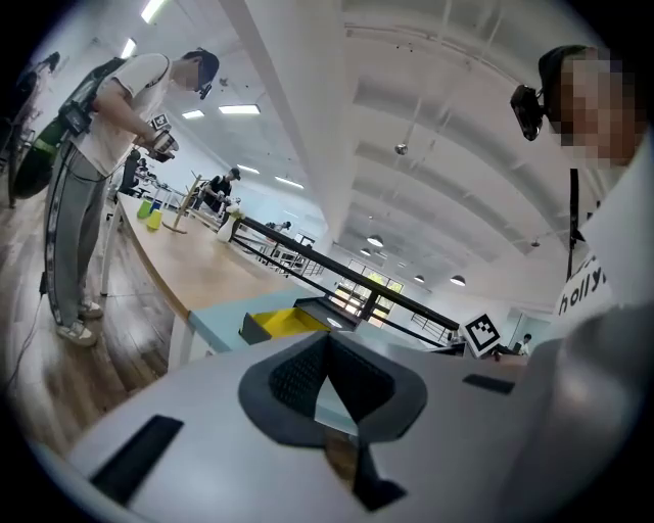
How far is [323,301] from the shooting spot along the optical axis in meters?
0.606

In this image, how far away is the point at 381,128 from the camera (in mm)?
2288

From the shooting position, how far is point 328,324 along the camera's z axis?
0.439 m

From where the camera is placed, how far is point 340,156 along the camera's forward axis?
9.115 feet

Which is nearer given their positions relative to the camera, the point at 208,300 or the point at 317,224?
the point at 208,300

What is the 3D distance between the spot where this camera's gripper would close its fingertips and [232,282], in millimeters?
542

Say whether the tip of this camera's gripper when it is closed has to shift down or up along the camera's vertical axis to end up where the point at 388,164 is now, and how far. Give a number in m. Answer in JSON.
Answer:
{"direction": "up", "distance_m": 2.206}

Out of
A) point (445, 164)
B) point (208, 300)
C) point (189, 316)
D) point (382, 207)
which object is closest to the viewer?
point (189, 316)

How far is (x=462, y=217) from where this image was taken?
10.649 ft

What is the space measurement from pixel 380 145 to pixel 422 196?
1730 millimetres

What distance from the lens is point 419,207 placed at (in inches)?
153.26

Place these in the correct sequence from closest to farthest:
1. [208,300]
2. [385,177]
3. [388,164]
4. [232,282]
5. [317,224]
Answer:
1. [208,300]
2. [232,282]
3. [388,164]
4. [385,177]
5. [317,224]

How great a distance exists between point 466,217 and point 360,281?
165.63 inches

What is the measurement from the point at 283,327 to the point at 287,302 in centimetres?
21.1

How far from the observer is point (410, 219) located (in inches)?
172.38

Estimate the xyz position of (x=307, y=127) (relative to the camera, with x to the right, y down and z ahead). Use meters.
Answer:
(-0.230, -1.573, 1.505)

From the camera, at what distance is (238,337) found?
0.903 ft

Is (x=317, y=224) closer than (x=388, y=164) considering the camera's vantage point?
No

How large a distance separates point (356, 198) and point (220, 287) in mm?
5010

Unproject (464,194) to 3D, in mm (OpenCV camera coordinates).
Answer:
(3229, -1499, 2735)

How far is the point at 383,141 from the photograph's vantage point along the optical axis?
2.588 meters

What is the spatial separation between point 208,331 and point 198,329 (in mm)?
41

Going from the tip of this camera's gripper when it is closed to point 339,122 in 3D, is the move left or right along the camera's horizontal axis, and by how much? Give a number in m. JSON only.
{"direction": "right", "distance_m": 0.205}

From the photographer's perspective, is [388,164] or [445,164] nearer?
[445,164]

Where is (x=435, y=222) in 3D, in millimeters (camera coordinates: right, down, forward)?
(3278, -1091, 3992)

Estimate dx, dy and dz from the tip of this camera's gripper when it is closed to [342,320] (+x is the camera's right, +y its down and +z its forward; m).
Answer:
(0.052, 0.171, 0.424)

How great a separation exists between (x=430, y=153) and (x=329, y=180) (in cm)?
213.6
